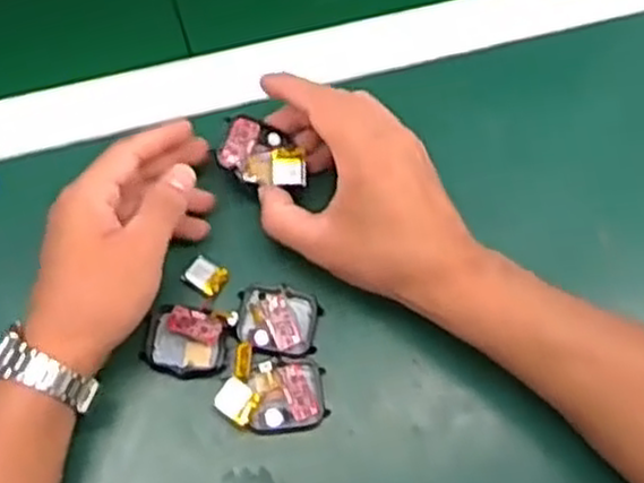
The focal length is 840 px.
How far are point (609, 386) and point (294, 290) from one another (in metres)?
0.171

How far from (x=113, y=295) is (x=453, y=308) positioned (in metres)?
0.171

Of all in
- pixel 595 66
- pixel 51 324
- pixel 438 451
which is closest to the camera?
pixel 51 324

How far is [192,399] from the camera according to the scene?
46.0cm

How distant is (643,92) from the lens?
2.391 feet

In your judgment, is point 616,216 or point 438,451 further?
point 616,216

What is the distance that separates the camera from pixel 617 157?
765 millimetres

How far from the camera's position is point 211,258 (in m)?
0.487

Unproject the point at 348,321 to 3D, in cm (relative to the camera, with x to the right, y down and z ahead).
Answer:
(1.4, 4.5, 48.2)

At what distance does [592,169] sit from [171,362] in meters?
0.478

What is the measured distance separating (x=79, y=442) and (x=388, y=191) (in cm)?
20.9

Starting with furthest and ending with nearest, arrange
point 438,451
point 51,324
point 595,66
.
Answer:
point 595,66, point 438,451, point 51,324

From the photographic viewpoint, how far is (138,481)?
438mm

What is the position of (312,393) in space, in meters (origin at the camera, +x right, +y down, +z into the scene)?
(-0.006, 0.082, 0.461)

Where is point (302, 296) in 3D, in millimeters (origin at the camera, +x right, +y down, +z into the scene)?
(-12, 31, 481)

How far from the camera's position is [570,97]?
30.15 inches

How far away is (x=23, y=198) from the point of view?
0.496 meters

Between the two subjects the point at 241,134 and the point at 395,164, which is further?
the point at 241,134

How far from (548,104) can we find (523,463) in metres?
0.416

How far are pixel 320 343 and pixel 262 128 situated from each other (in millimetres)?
128

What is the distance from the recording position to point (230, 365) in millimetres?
464

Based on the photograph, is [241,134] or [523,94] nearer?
[241,134]

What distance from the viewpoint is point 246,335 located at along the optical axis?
0.471 meters
